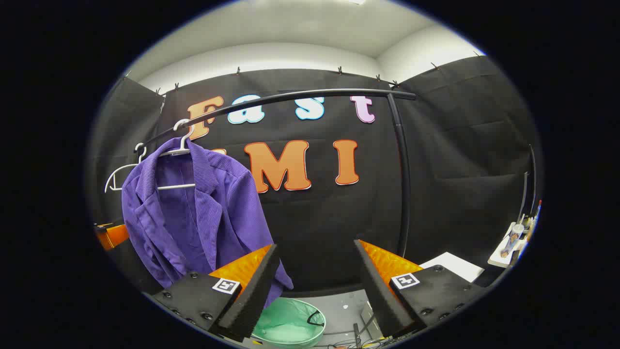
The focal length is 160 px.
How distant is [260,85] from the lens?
84.4 centimetres

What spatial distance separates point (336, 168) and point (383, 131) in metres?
0.517

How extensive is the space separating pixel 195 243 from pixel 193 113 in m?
0.945

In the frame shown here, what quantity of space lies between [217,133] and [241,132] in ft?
0.549

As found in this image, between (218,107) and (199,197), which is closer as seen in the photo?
(199,197)

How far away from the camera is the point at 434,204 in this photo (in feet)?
3.337

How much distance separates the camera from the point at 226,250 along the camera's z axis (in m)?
0.375

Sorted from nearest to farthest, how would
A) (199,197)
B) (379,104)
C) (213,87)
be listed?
(199,197) < (213,87) < (379,104)

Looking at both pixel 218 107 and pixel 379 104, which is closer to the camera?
pixel 218 107

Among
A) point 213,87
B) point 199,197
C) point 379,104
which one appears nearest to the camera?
point 199,197

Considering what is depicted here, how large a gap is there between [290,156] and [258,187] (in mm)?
276

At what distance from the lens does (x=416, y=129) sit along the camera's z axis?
1.031m

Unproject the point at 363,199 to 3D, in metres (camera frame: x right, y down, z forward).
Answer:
(0.353, 0.166, 1.004)

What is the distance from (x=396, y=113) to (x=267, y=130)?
0.776m

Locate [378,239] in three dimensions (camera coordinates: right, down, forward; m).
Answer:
(0.517, 0.533, 1.035)

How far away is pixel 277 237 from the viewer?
2.870 feet

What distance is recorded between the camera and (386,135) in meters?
1.035

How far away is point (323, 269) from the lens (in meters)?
0.962

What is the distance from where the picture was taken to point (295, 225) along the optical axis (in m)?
0.907

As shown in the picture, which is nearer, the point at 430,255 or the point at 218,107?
the point at 218,107

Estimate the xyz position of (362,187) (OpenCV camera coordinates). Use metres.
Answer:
(0.346, 0.068, 1.002)

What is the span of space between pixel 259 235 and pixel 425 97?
4.998 ft

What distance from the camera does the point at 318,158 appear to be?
37.13 inches
